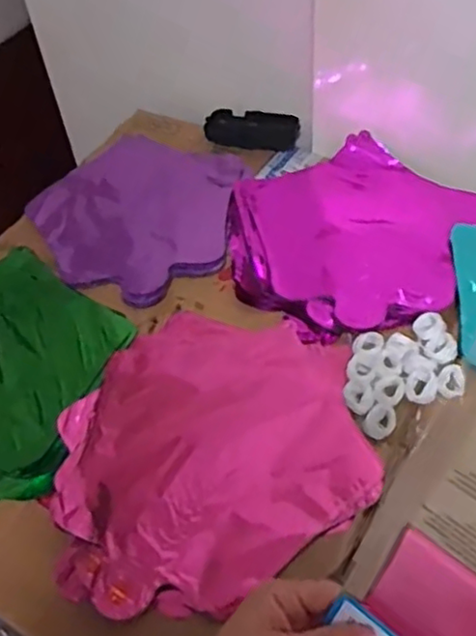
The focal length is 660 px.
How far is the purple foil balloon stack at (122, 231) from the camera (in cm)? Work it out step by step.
Opposite edges: (24, 211), (227, 211)
Real size ~ 21.4 cm
Size in the image = 227 - 24 = 203 px
Depth = focal length * real size / size in the image = 660 * 21.4 / 203 = 69.6 cm
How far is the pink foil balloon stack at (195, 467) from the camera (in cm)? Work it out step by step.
Opposite edges: (54, 473), (383, 473)
Real size ~ 25.2 cm
Size in the image = 383 - 54 = 329 px
Depth = focal length * real size / size in the image = 660 * 25.2 / 329 = 50.6 cm
